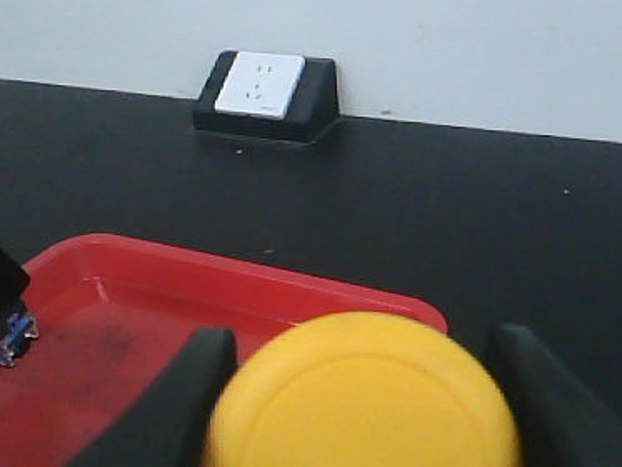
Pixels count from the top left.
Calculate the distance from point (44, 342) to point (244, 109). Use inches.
15.4 in
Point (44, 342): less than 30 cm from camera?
no
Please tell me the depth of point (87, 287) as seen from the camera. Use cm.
67.4 cm
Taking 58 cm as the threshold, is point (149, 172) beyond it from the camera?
yes
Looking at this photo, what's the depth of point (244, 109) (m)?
0.920 m
